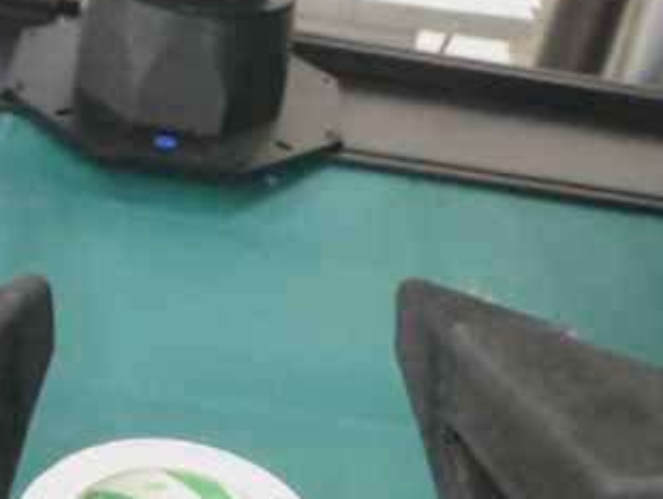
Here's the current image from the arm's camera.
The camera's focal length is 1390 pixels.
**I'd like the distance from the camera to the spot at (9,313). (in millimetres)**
133 millimetres

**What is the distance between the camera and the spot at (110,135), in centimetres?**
75.4 centimetres

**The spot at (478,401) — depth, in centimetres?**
12.2 centimetres

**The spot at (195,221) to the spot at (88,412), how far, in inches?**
6.9 inches

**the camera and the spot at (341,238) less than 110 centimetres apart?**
yep

